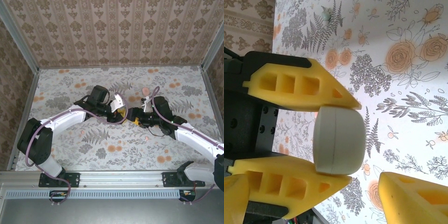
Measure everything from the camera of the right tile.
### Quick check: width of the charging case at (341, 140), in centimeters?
2.6cm

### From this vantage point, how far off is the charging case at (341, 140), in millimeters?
88mm

